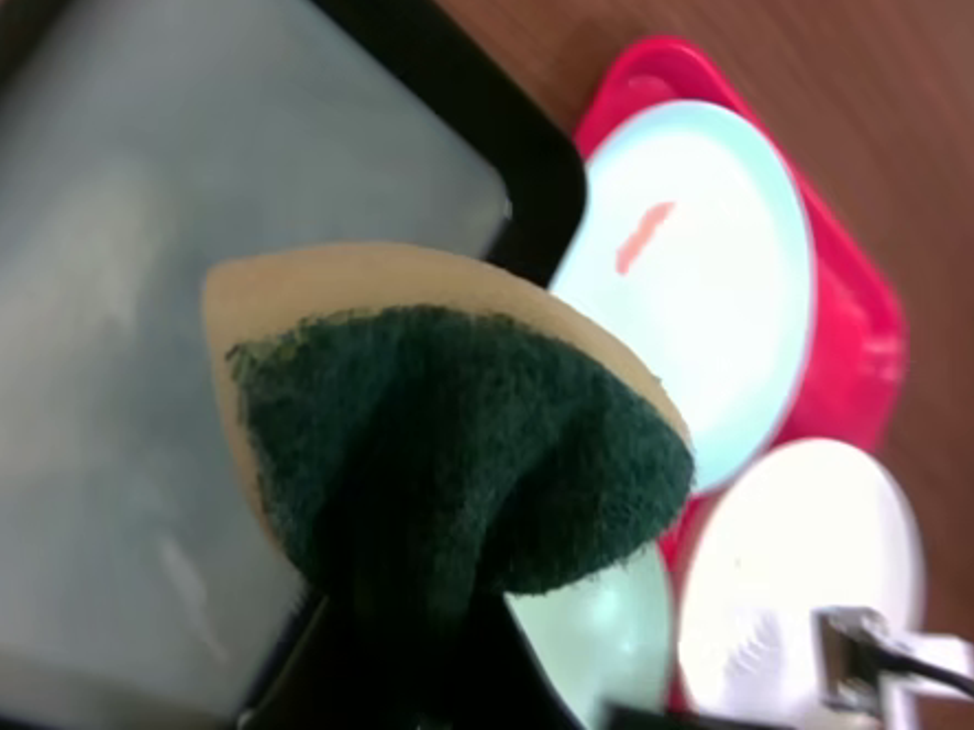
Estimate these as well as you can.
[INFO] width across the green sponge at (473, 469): 0.04 m.
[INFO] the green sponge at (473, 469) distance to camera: 0.08 m.
